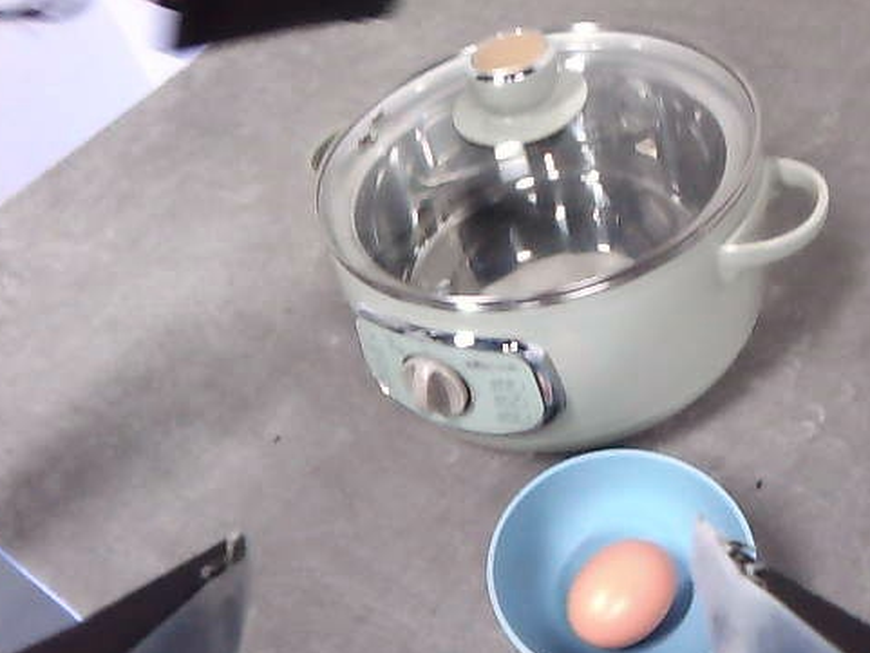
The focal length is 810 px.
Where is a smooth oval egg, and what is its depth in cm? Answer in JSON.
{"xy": [623, 590], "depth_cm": 37.5}
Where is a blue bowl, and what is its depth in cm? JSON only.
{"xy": [595, 500], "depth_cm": 41.4}
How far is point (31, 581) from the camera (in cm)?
50.8
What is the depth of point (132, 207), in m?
0.75
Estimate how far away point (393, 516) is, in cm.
47.6
